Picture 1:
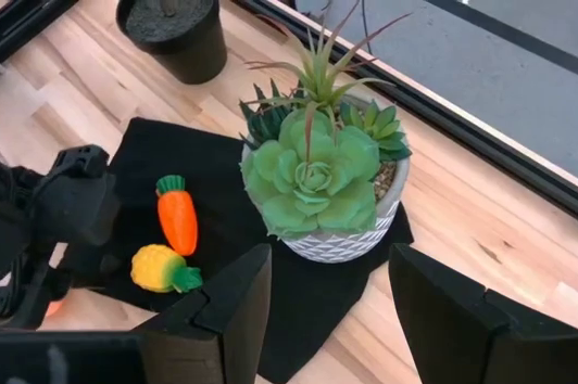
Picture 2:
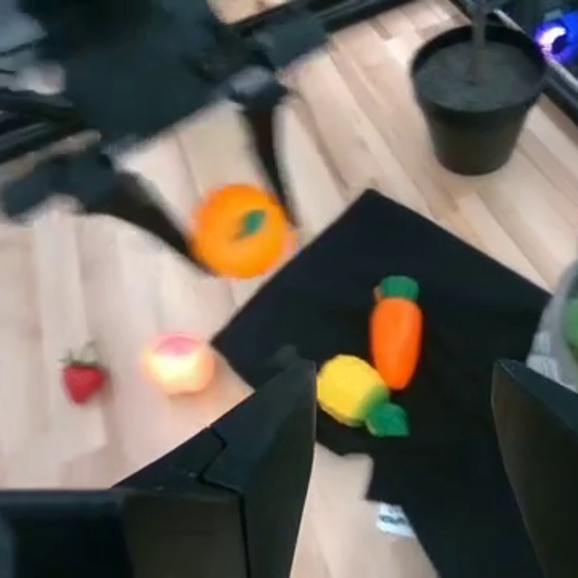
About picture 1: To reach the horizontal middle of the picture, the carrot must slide right.
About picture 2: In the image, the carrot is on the right.
